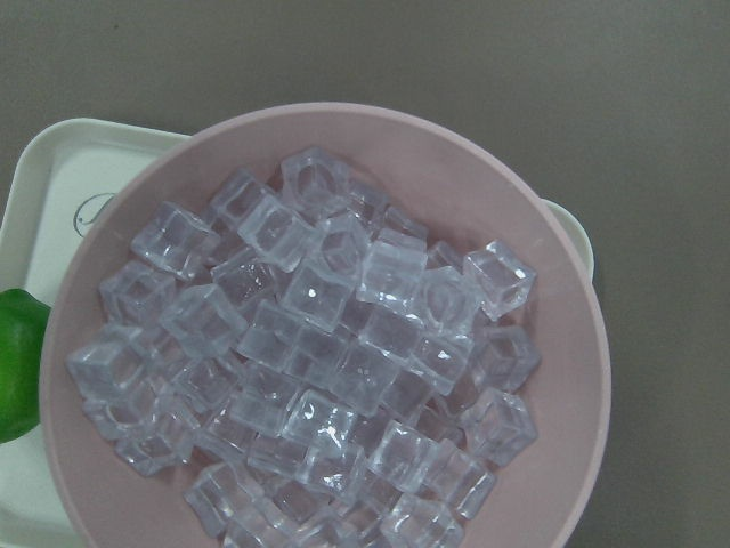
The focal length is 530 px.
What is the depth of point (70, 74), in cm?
29.5
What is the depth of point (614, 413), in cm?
28.5
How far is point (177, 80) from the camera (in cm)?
29.6
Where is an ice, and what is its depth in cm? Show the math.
Position in the image: (505, 279)
Endpoints: (485, 247), (517, 306)
Size in the image = sqrt((517 - 485)^2 + (306 - 247)^2) = 67 px
Physical size: about 2.8 cm
Depth = focal length * physical size / size in the image = 530 * 2.8 / 67 = 22.1 cm
